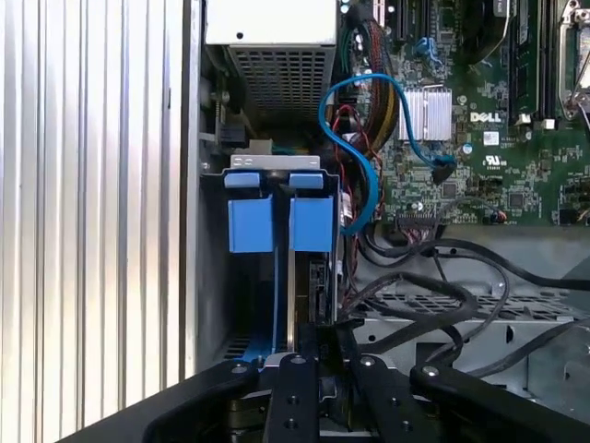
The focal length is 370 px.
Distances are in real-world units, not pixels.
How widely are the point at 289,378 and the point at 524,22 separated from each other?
0.34 metres

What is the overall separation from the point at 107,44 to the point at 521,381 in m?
0.43

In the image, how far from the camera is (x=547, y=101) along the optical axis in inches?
11.63

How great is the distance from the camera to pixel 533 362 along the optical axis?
0.23m

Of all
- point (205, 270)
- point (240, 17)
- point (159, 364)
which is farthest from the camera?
point (159, 364)

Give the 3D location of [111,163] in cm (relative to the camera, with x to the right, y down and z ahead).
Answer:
(-17.0, -5.8, 33.7)

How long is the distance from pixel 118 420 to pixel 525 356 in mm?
239

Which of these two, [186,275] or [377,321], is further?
[377,321]

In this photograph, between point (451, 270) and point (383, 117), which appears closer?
point (383, 117)

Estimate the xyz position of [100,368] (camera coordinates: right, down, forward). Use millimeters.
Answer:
(-180, 131, 334)

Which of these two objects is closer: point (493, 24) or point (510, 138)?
point (493, 24)

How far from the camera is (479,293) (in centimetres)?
32.3

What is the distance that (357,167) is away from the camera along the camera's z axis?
0.833 feet

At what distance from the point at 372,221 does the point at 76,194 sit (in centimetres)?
27.1

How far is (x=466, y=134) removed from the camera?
12.32 inches

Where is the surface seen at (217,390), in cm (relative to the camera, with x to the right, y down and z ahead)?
(-2.1, 4.5, 10.0)

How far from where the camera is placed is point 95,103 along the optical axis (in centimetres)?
33.7

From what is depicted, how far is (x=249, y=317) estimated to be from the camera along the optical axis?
1.014ft

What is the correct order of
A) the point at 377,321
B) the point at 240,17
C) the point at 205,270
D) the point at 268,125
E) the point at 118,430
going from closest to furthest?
the point at 118,430 → the point at 240,17 → the point at 205,270 → the point at 377,321 → the point at 268,125

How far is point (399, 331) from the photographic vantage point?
228mm

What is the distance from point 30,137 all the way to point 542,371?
1.468 ft

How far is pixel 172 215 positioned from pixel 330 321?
208 mm

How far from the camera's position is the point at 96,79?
1.107 feet
